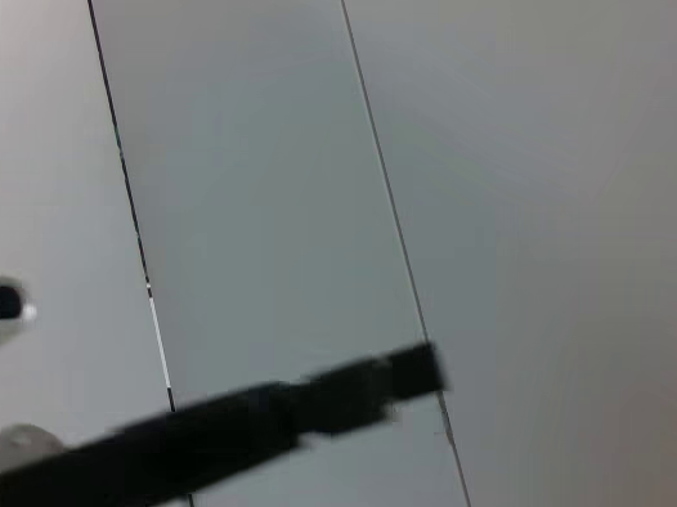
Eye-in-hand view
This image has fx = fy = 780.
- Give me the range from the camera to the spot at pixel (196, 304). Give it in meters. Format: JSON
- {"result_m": 0.875}
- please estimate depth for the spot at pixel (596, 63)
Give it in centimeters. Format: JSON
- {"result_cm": 52.8}
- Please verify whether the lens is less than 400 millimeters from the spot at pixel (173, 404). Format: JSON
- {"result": false}
